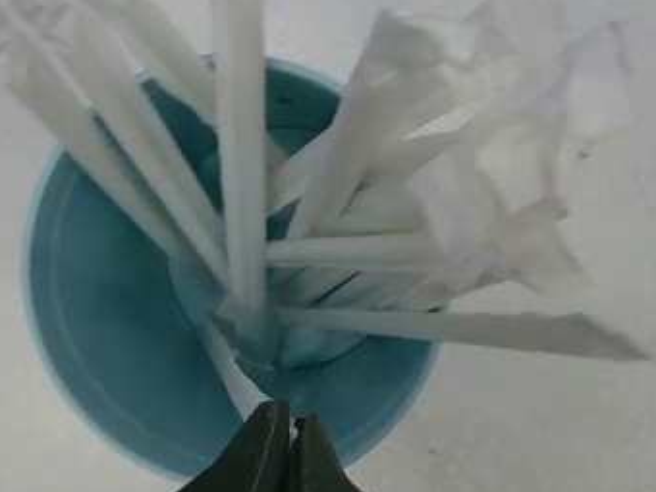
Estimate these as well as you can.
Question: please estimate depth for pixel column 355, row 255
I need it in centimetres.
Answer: Around 19.1 centimetres.

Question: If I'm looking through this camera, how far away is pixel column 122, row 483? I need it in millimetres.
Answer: 343 millimetres or so.

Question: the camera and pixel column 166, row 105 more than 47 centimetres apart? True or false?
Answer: false

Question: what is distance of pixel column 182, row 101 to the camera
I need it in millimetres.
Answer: The camera is 190 millimetres from pixel column 182, row 101.

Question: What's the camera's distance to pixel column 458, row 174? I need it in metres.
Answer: Around 0.109 metres.

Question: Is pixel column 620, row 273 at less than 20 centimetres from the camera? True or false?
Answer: false

